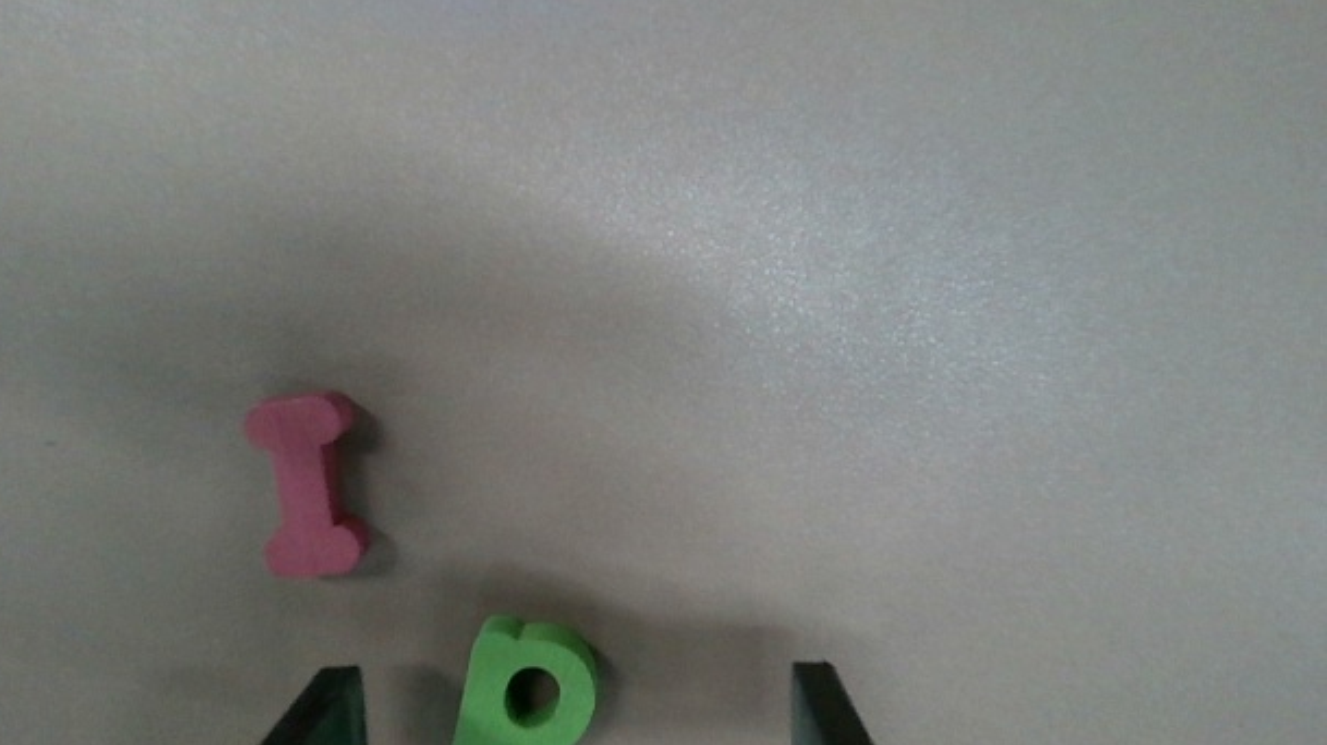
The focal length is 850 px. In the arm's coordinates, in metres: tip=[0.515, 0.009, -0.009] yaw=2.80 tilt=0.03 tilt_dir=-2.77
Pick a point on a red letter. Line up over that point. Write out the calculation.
Red letter: pixel (310, 484)
Spot straight below the gripper: (578, 689)
Error right in the picture ≈ -0.046 m
Error up in the picture ≈ 0.043 m
Picture right, in the arm's axes = (cos(yaw), sin(yaw)) = (cos(2.80), sin(2.80)) = (-0.942, 0.335)
Picture up, in the arm's axes = (-sin(yaw), cos(yaw)) = (-0.335, -0.942)
Move = error right * picture right + error up * picture up = -0.046 * (-0.942, 0.335) + 0.043 * (-0.335, -0.942) = (0.029, -0.056) m
Goal = tip + move = (0.515, 0.009) + (0.029, -0.056) = (0.544, -0.047) m
Distance to move = sqrt(0.029^2 + (-0.056)^2) = 0.063 m
Already lined up (within 0.02 m)? 0.063 >= 0.02, so no
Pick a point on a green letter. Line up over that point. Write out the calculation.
Green letter: pixel (515, 698)
Spot straight below the gripper: (578, 689)
Error right in the picture ≈ -0.011 m
Error up in the picture ≈ -0.001 m
Picture right, in the arm's axes = (cos(yaw), sin(yaw)) = (cos(2.80), sin(2.80)) = (-0.942, 0.335)
Picture up, in the arm's axes = (-sin(yaw), cos(yaw)) = (-0.335, -0.942)
Move = error right * picture right + error up * picture up = -0.011 * (-0.942, 0.335) + (-0.001) * (-0.335, -0.942) = (0.011, -0.003) m
Goal = tip + move = (0.515, 0.009) + (0.011, -0.003) = (0.526, 0.006) m
Distance to move = sqrt(0.011^2 + (-0.003)^2) = 0.011 m
Already lined up (within 0.02 m)? 0.011 < 0.02, so yes
